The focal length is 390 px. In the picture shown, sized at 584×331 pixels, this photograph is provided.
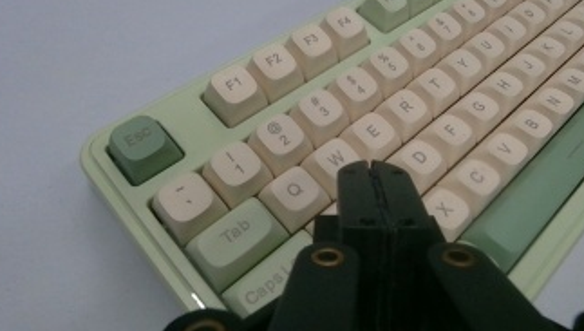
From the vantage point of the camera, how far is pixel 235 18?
228mm

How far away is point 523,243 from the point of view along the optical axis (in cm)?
12.3

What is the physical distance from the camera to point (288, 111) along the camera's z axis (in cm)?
15.3

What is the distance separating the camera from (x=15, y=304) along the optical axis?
0.142 metres

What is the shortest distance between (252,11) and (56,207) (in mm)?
144

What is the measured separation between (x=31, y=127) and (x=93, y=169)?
0.071 meters

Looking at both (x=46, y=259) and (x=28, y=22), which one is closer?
(x=46, y=259)

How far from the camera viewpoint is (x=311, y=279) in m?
0.065

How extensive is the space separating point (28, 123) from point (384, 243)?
179 millimetres

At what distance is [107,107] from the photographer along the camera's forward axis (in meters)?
0.192

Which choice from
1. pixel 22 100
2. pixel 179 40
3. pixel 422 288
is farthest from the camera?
pixel 179 40

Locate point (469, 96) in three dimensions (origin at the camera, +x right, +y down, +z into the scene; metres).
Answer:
(0.072, -0.028, 0.155)

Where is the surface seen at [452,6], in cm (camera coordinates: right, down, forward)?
(7.6, -7.5, 17.9)

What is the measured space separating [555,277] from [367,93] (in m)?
0.103

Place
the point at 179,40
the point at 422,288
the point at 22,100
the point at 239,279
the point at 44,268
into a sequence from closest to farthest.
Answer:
the point at 422,288 < the point at 239,279 < the point at 44,268 < the point at 22,100 < the point at 179,40

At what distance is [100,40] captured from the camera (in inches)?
8.59

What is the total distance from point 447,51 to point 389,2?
0.034 metres

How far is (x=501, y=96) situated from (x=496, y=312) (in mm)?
126

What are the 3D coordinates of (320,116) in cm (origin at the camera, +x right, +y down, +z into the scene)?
(1.1, -1.8, 14.3)

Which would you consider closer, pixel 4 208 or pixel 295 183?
pixel 295 183

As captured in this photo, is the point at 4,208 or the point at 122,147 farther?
the point at 4,208

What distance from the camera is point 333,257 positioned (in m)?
0.071

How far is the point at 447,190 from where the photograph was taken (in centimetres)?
13.1
